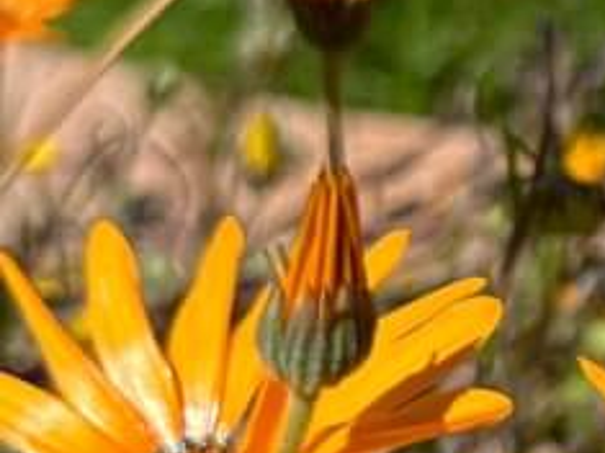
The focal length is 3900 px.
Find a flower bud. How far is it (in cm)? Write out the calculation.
Position in the image: (320, 294)
Endpoints: (305, 395), (341, 168)
Size in pixels = √((341 - 305)² + (395 - 168)²) = 230 px
Real size ≈ 1.9 cm
Depth = focal length × real size / size in pixels = 3900 × 1.9 / 230 = 32.2 cm
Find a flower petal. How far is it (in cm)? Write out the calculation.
Position in the image: (207, 330)
Endpoints: (189, 438), (225, 217)
Size in pixels = √((225 - 189)² + (438 - 217)²) = 224 px
Real size ≈ 2.1 cm
Depth = focal length × real size / size in pixels = 3900 × 2.1 / 224 = 36.6 cm
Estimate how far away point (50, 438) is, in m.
0.350
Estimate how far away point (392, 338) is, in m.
0.344
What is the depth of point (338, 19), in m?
0.362
